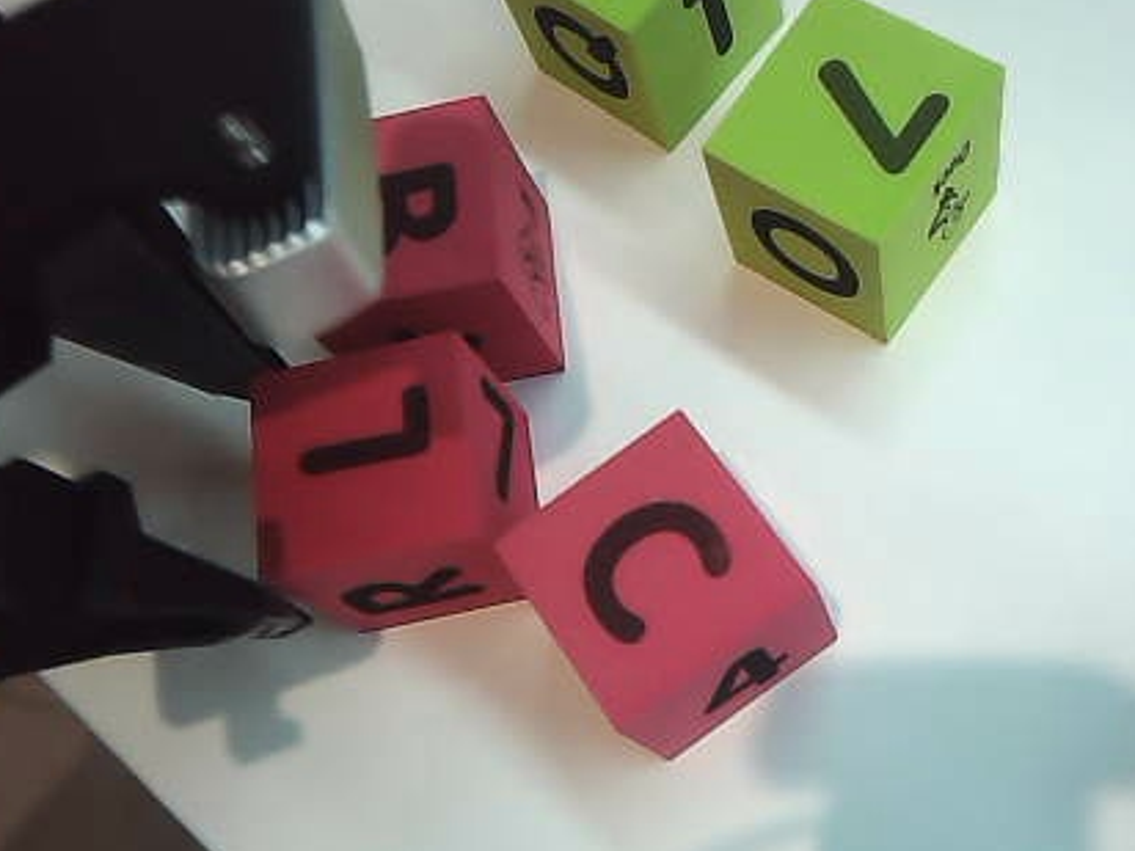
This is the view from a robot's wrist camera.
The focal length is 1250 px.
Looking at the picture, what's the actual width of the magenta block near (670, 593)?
about 1.9 in
